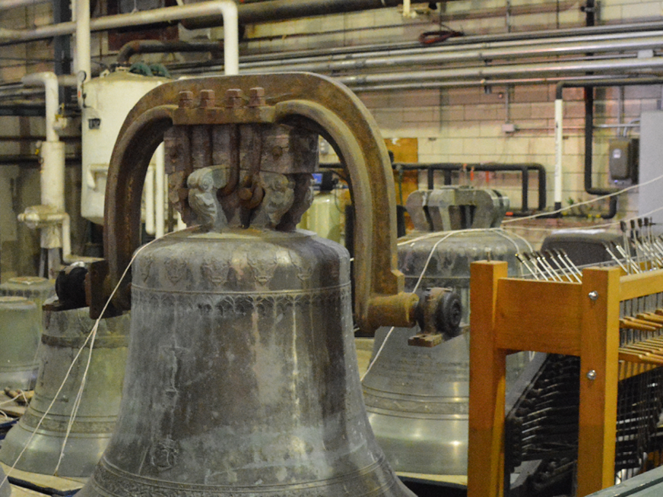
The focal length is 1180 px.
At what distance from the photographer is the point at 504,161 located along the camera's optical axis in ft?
35.2

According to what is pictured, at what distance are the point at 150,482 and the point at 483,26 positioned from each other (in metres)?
7.67

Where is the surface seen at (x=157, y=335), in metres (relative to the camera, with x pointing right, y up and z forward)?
(-0.58, -0.29, 3.87)

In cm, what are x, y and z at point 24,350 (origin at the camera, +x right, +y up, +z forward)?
(-211, -70, 799)

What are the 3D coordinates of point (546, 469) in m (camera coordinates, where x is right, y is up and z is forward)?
(0.87, -0.90, 4.84)

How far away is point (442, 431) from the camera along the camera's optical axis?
5.70 meters

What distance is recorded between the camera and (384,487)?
4057 mm

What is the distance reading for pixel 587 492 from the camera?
417 centimetres

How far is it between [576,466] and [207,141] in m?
1.80

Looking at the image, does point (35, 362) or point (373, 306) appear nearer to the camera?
point (373, 306)

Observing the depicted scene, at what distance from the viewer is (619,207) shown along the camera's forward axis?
9.91m

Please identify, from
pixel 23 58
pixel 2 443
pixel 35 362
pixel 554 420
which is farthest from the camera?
pixel 23 58

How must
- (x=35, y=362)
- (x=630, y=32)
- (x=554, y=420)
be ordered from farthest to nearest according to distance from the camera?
(x=630, y=32) → (x=35, y=362) → (x=554, y=420)

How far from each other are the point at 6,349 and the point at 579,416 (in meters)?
4.86

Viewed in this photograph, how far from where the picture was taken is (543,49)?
32.0ft

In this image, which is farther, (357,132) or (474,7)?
(474,7)

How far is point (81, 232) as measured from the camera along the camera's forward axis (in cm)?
1229

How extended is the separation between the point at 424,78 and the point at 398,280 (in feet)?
22.6

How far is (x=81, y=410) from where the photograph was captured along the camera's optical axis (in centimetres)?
572

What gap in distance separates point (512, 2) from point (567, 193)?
174cm

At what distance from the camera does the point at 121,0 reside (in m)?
13.1

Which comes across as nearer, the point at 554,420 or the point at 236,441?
the point at 236,441

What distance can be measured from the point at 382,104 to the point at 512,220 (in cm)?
202
